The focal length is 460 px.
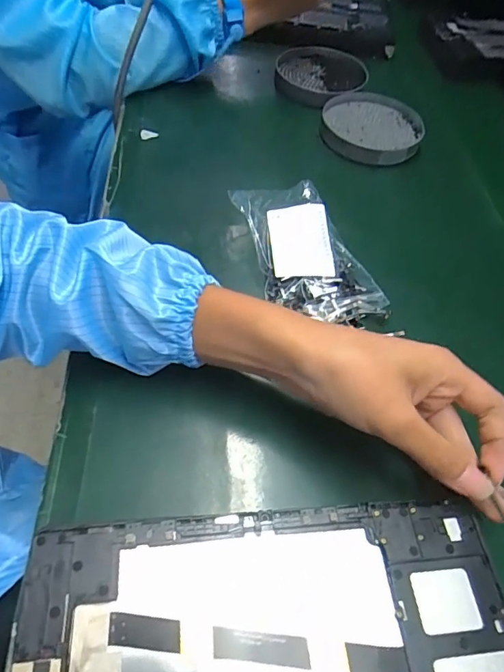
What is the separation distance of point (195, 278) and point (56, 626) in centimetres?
19.5

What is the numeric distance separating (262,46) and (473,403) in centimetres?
58.6

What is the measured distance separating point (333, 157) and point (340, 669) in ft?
1.526

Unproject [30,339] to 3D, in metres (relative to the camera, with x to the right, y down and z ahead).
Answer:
(-0.149, 0.002, 0.311)

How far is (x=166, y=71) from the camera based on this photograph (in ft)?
1.789

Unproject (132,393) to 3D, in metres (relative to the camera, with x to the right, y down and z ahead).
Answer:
(-0.083, 0.040, 0.321)

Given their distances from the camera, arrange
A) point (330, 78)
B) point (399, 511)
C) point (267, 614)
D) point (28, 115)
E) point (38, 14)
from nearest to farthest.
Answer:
point (267, 614)
point (399, 511)
point (38, 14)
point (330, 78)
point (28, 115)

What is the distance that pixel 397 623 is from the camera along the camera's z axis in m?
0.231

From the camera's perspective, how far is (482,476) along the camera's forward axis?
0.248 meters

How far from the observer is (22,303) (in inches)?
11.48

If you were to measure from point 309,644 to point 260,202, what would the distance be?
1.046ft

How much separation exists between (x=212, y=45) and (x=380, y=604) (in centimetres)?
57.7

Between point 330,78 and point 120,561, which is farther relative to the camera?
point 330,78

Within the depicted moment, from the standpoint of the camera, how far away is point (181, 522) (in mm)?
249

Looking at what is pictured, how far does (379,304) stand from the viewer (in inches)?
14.55

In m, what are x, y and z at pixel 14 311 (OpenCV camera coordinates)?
(-0.148, -0.016, 0.290)

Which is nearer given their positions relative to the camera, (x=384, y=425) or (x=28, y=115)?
(x=384, y=425)

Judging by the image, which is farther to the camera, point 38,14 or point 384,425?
point 38,14

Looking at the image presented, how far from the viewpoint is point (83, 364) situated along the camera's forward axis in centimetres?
32.6

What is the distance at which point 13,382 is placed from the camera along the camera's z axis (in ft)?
4.022

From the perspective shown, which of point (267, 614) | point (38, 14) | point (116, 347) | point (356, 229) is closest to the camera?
point (267, 614)

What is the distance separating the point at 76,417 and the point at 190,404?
7.5cm

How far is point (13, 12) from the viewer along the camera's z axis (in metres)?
0.491
